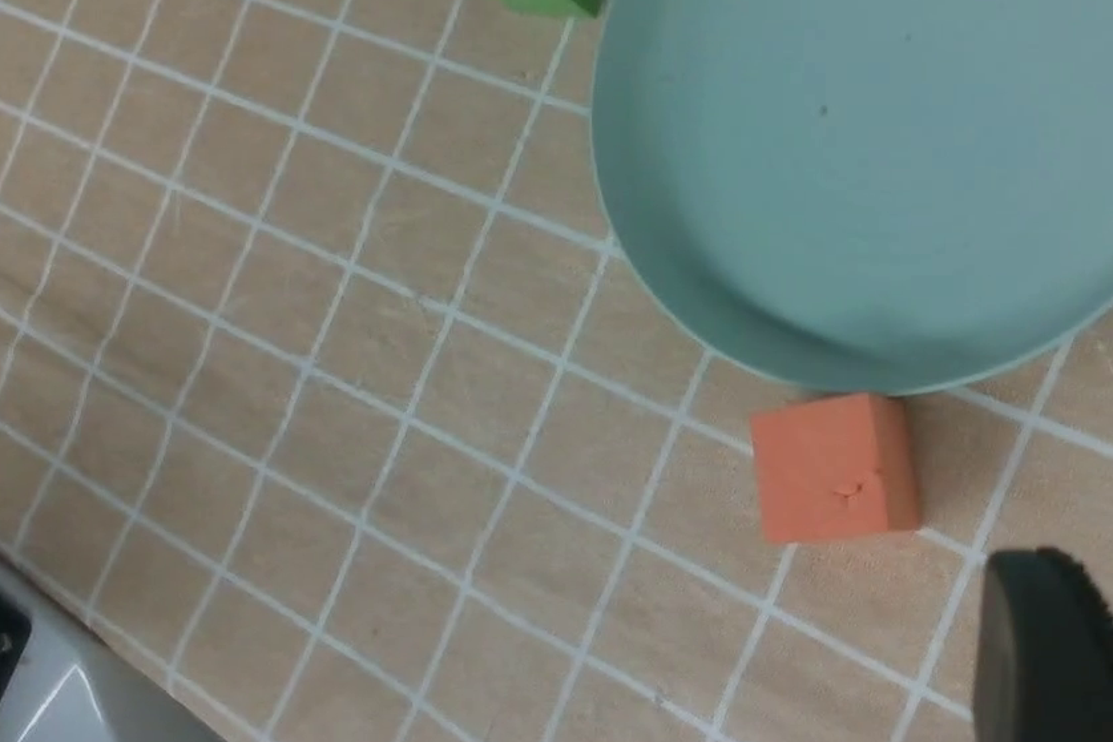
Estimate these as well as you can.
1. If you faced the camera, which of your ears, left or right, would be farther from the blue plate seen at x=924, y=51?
right
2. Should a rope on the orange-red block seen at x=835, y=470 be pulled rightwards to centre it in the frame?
no
